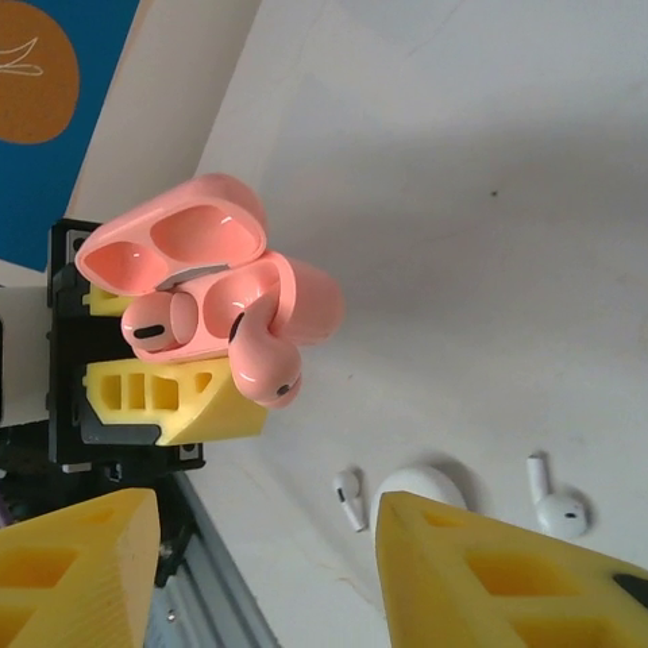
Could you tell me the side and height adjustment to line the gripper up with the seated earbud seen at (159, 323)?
Left 27 millimeters, up 12 millimeters
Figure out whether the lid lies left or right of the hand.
Left
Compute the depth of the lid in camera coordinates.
About 119 millimeters
